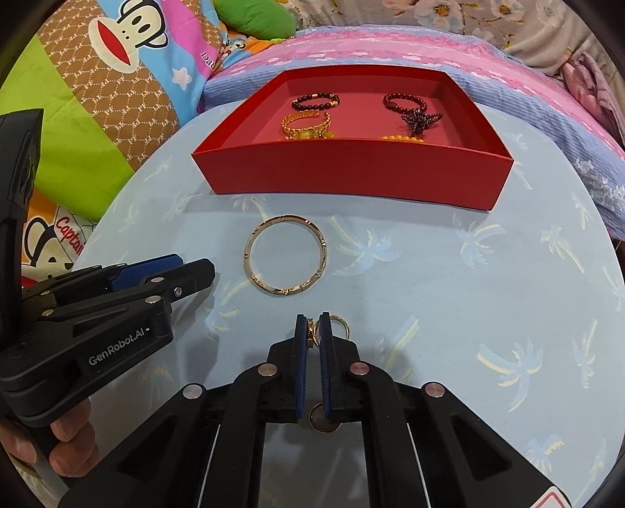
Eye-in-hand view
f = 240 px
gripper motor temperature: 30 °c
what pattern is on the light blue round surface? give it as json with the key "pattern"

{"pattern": "palm trees"}

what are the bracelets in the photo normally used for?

wearing on the wrist

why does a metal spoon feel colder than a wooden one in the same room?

metal conducts heat away from your hand faster than wood does.

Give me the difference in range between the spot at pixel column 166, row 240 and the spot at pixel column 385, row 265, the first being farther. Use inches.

2.0 inches.

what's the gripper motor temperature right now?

the gripper motor is at 30 °c.

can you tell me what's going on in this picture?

a black gripper is holding a small gold ring-like piece over a round light blue table, with a gold bangle and an open red box of bracelets nearby and colorful bedding behind.

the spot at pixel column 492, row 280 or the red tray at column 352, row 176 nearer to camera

The spot at pixel column 492, row 280.

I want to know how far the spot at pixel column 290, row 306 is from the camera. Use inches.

5.6 inches.

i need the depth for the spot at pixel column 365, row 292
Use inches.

5.4 inches.

